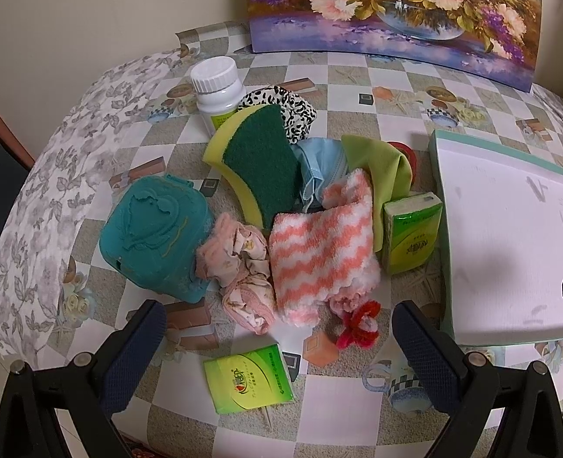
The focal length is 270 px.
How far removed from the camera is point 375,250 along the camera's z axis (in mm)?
203

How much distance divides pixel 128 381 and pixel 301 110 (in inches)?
10.78

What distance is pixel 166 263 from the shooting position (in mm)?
163

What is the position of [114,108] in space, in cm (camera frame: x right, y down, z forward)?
(-33.0, -23.8, 41.4)

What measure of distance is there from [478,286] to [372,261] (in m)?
0.124

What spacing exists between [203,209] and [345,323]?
0.137 m

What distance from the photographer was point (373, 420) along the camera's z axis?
0.168 m

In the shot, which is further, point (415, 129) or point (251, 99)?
point (415, 129)

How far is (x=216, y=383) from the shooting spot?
0.580 feet

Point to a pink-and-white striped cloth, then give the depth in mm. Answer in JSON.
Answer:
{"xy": [318, 262], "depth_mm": 199}

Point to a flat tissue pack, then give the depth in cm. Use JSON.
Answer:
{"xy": [248, 378], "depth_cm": 17.5}

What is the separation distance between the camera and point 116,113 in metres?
0.403

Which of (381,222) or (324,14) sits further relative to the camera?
(324,14)

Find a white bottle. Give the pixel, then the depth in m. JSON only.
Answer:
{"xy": [216, 90], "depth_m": 0.238}

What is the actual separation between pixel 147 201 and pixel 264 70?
12.83 inches

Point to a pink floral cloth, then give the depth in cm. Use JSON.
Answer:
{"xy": [240, 266], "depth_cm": 21.4}

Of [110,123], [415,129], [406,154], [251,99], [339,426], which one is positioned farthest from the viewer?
[110,123]

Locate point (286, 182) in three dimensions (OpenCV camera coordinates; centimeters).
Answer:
(0.5, -4.1, 23.7)

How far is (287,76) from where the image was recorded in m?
0.370

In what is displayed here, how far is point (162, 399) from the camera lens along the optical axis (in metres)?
0.190

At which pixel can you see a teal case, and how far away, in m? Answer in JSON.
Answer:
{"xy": [157, 236], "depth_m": 0.168}

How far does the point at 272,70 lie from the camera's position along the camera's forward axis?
1.257ft

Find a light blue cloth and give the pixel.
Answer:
(318,166)
